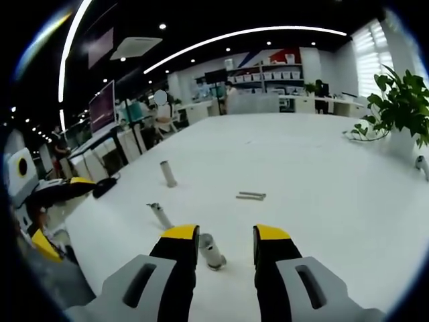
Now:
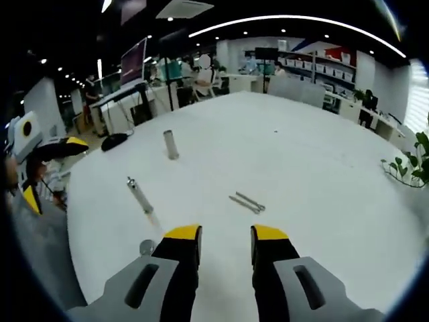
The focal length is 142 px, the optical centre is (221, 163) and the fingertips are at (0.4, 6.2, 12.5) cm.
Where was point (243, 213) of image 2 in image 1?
[249, 205]
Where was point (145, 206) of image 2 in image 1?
[168, 225]
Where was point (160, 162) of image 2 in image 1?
[161, 191]
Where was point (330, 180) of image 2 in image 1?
[306, 161]
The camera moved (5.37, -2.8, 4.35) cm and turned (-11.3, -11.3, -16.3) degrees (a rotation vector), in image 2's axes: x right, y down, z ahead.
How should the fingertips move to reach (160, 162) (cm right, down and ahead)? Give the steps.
In image 1: (161, 191)
Lens distortion: small
Without the rotation = (161, 191) rotated by (11.3, 11.3, 16.3) degrees = (191, 149)
Disparity in x = 191 - 160 = 31 px
Pixels from centre = 191 - 221 = -30 px
Depth = (focal length * move right - pixels from centre * move ahead) / disparity = (142 * 5.37 - (-30) * 4.35) / 31 = (762.54 - (-130.5)) / 31 = 893.04 / 31 = 28.8 cm
Right of the camera ≈ -13.2 cm
Down from the camera ≈ -0.4 cm
Offset = (right, down, depth) - fingertips = (-13.2, -0.4, 28.8) - (0.4, 6.2, 12.5) = (-13.6, -6.6, 16.3) cm
Between the fingers? no
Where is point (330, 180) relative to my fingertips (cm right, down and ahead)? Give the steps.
In image 1: (306, 161)
Lens distortion: too large to triangulate
Depth by eye ≈ 22.7 cm
Right of the camera ≈ 22.3 cm
Down from the camera ≈ 3.5 cm
Offset = (right, down, depth) - fingertips = (22.3, 3.5, 22.7) - (0.4, 6.2, 12.5) = (21.9, -2.7, 10.2) cm
Between the fingers? no
